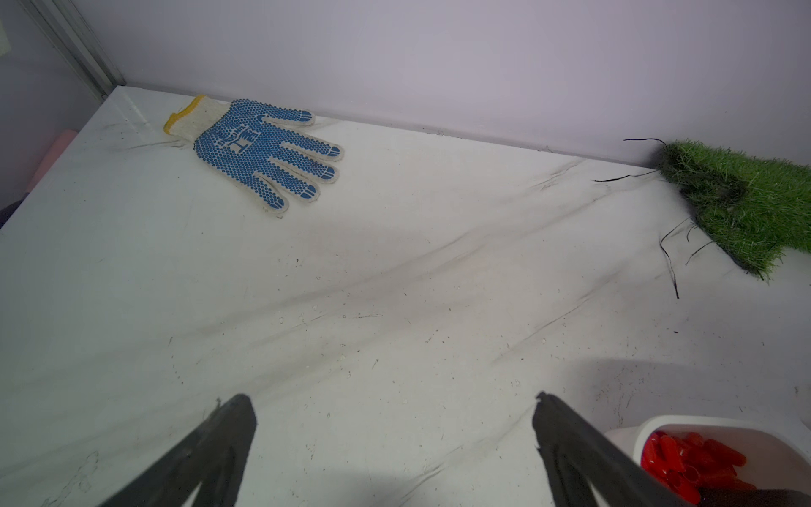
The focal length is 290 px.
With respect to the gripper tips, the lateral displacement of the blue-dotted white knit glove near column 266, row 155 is 17.0 centimetres left.
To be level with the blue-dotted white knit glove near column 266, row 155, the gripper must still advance 31.6 centimetres.
